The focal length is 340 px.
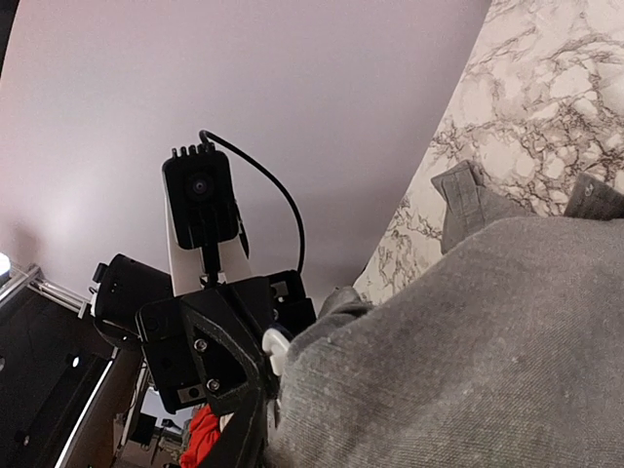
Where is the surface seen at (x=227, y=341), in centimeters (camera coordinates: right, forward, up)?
(-3.0, 12.7, -4.4)

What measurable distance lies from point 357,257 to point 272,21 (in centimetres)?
48.7

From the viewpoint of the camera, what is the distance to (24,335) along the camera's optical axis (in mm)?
2656

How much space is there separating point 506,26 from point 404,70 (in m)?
0.215

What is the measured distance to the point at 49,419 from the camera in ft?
8.579

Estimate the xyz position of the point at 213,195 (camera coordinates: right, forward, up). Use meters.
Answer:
(-0.048, 0.173, 0.019)

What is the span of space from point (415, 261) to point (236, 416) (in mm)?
408

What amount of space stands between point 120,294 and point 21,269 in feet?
2.362

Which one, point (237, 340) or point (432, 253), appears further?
point (432, 253)

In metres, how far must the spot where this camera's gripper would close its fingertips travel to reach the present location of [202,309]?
0.074

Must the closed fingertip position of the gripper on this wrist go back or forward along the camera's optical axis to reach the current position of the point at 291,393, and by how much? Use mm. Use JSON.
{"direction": "back", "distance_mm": 23}

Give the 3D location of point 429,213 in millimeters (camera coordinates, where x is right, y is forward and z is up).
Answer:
(178, 456, 26)

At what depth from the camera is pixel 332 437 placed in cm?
6.3

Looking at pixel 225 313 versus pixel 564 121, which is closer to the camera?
pixel 225 313

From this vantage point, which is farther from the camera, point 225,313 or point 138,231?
point 138,231

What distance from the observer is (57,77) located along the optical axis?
1.705 feet

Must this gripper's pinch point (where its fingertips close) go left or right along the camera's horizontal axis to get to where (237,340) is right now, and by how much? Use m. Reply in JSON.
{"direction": "left", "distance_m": 0.026}

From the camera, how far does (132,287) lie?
0.226 m

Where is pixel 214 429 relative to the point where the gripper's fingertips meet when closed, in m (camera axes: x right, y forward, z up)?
(-0.229, 0.644, -0.453)

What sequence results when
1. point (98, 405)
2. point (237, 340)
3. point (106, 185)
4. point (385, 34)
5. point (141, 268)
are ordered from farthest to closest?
point (98, 405) → point (106, 185) → point (385, 34) → point (141, 268) → point (237, 340)

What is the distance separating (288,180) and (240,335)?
20.37 inches

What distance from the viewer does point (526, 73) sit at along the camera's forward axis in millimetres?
313

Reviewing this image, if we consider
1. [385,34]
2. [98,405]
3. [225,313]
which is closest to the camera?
[225,313]

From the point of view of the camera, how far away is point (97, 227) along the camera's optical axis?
0.645m

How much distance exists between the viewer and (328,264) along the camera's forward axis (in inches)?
27.16

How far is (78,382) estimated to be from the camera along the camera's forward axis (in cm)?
326.4

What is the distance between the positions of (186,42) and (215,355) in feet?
1.883
